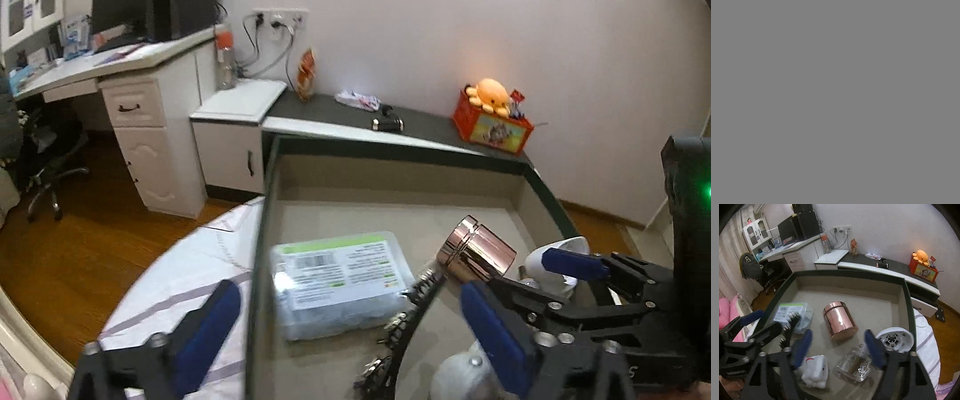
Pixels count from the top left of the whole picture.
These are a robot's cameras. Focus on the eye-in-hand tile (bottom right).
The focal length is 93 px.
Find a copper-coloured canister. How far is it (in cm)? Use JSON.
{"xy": [839, 319], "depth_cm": 13.2}
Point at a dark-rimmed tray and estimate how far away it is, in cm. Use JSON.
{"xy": [909, 309], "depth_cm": 11.7}
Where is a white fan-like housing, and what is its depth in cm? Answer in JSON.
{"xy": [895, 339], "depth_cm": 10.3}
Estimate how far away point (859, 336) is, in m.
0.156
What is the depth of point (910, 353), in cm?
6.1
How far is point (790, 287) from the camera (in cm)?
22.8
